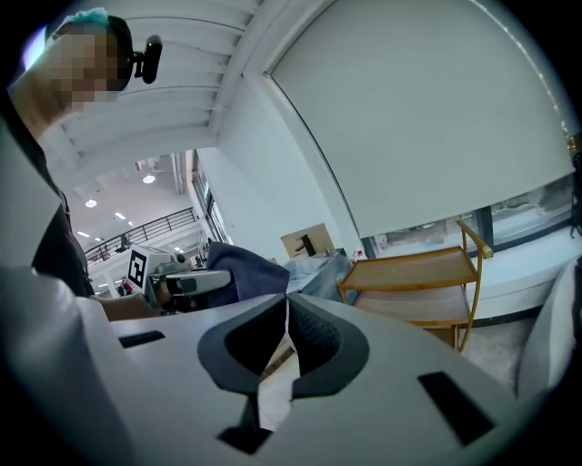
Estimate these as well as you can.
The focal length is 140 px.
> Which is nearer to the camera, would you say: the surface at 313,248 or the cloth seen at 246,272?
cloth seen at 246,272
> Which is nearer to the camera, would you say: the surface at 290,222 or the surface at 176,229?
surface at 290,222
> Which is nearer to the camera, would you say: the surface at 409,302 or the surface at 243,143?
surface at 409,302
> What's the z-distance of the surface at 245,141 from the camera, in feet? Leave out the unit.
4.4
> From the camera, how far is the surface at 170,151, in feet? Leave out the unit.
4.6
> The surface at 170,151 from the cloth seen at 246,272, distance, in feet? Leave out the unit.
7.5
